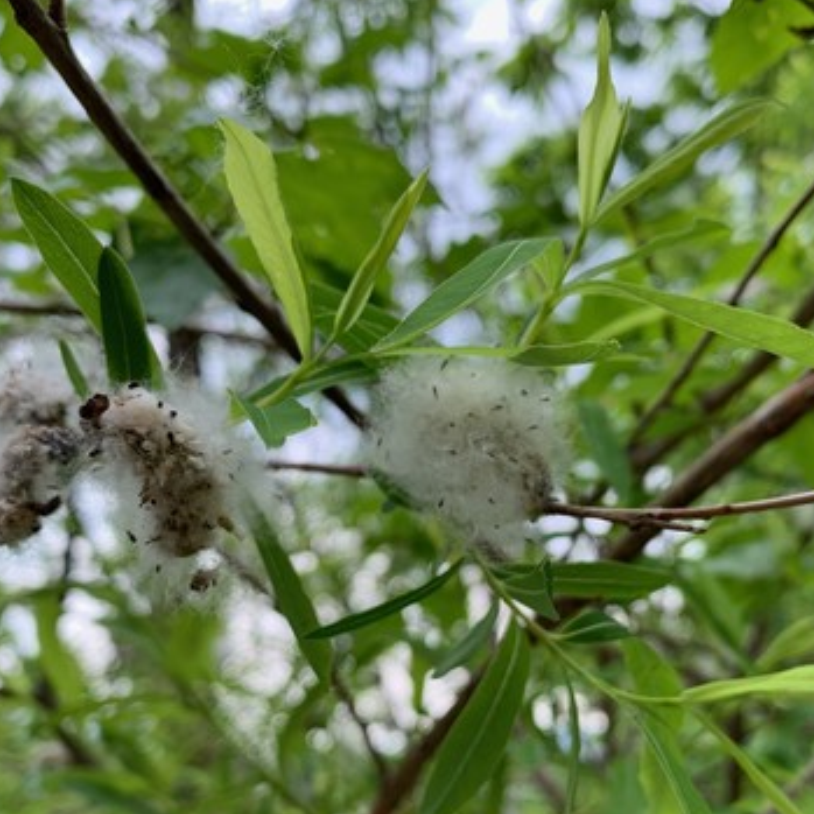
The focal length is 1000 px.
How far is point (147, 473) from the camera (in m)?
0.160
